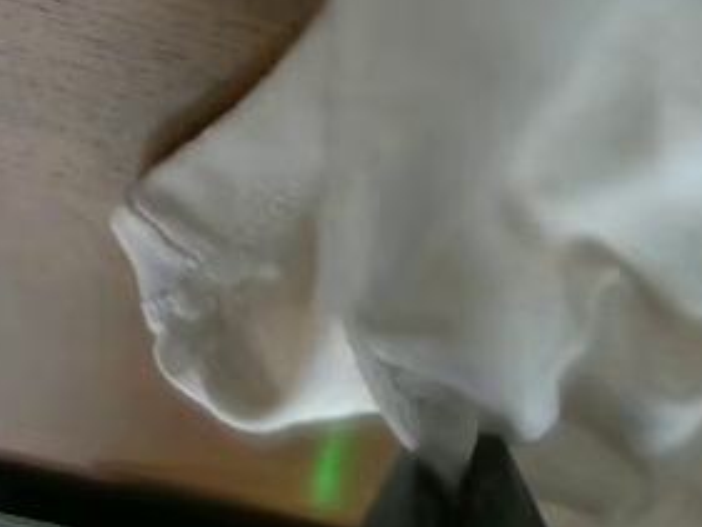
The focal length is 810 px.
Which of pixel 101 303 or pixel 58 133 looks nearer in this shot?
pixel 58 133

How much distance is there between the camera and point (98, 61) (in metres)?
0.133

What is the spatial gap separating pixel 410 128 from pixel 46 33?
60 mm

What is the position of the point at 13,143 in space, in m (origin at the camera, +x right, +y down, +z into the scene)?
(-0.062, -0.023, 0.160)

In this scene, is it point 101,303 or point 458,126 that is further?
point 101,303

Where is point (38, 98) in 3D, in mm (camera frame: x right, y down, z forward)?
(-53, -29, 146)

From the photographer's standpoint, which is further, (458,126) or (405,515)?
(458,126)

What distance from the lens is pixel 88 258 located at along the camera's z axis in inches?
7.58

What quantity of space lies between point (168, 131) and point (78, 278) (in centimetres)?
7.1

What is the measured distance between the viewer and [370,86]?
114 millimetres

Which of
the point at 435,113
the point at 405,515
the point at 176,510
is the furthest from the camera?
the point at 176,510

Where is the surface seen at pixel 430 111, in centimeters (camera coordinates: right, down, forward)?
(1.1, -2.2, 11.3)

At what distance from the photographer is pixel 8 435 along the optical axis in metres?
0.331

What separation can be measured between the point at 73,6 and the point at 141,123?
26 millimetres

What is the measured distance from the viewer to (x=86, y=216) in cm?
17.7

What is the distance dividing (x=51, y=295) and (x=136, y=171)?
0.072 meters

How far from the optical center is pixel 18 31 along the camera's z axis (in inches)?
5.17

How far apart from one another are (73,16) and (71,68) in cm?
1.3

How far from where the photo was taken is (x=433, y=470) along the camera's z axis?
8.4 centimetres

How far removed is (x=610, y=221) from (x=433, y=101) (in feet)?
0.107

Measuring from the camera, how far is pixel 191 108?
13.9cm

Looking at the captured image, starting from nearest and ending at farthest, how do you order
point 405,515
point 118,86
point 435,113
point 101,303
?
point 405,515, point 435,113, point 118,86, point 101,303

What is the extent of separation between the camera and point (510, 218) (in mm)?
118
